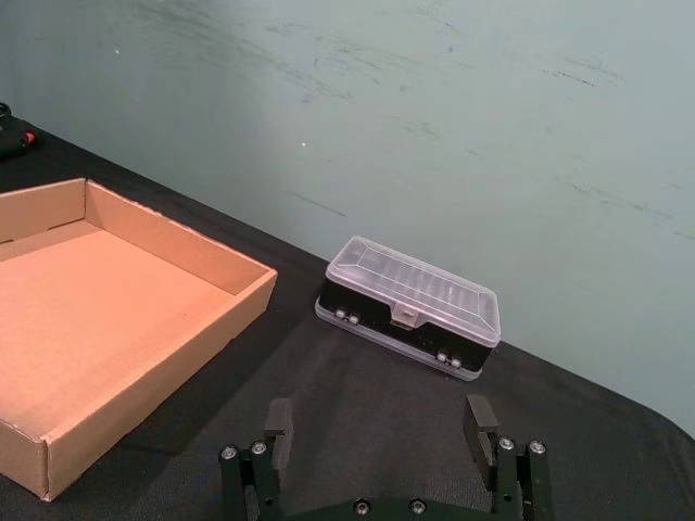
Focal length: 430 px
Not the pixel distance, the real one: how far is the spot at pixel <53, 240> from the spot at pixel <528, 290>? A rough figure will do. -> 63 cm
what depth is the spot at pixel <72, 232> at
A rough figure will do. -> 37 cm
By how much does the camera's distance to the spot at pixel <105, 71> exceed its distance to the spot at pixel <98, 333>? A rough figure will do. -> 52 cm
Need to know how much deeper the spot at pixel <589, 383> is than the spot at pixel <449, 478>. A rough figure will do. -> 15 cm
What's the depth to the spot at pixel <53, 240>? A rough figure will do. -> 35 cm
